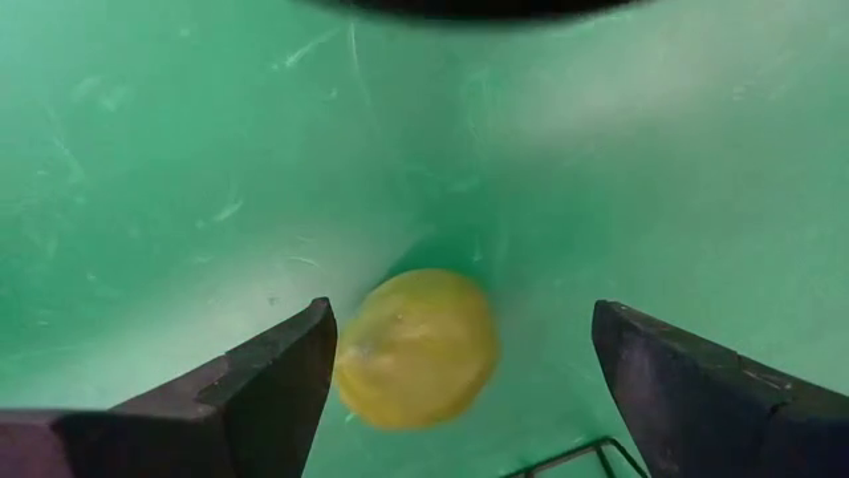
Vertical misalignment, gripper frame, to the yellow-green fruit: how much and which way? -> 1.5 cm down
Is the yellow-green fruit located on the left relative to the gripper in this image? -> yes
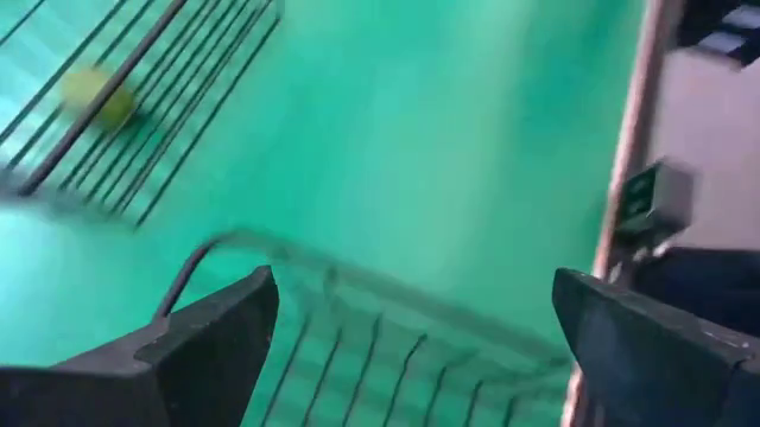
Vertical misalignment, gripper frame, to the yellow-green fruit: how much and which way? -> 5.4 cm up
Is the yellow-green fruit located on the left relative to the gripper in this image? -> yes
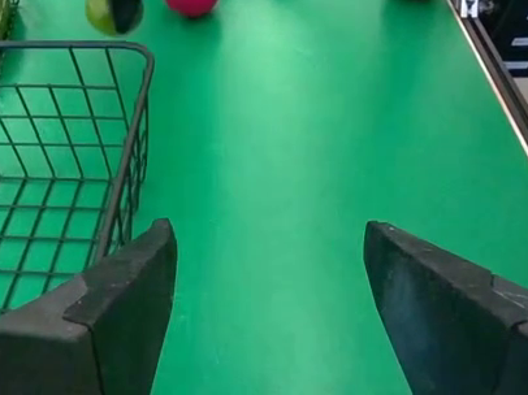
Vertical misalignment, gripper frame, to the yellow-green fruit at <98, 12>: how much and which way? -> 5.7 cm up
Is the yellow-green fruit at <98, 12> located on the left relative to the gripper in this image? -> yes
